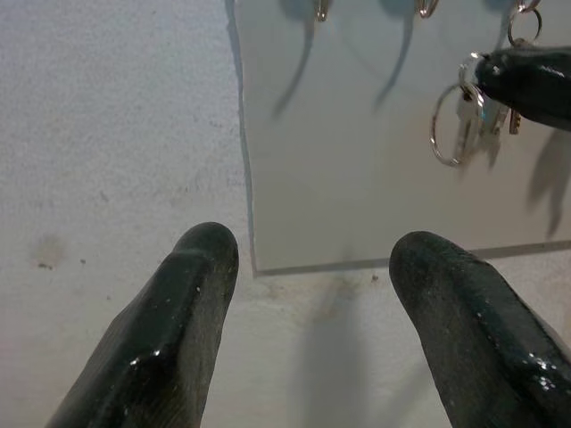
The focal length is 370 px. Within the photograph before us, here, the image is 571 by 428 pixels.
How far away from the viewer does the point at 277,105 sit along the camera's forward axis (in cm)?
23.3

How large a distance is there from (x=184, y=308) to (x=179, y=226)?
0.676 ft

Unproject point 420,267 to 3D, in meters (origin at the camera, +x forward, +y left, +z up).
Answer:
(0.087, -0.032, -0.013)

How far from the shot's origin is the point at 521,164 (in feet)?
0.85

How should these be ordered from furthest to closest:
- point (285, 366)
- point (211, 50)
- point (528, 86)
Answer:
point (285, 366) → point (211, 50) → point (528, 86)

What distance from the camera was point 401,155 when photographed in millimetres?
250

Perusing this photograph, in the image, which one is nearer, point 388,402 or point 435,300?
point 435,300

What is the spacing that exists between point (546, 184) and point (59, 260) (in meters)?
0.36

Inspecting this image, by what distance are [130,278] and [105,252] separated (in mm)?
26

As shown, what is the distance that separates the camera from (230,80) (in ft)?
0.75

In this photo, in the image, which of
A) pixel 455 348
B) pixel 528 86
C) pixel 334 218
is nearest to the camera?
pixel 455 348

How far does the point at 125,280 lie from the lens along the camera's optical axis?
0.27 meters

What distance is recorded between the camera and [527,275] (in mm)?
300

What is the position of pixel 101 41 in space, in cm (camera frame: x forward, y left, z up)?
(21.4, 10.9, 10.1)

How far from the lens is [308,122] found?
238mm

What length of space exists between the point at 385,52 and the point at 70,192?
0.741 ft

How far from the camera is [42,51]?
0.21 meters

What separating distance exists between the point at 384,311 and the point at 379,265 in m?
0.05

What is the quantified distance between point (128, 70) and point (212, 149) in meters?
0.07

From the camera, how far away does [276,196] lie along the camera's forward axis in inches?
10.08

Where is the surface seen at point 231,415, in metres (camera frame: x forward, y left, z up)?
(0.331, 0.050, -0.185)

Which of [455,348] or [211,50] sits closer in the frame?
[455,348]
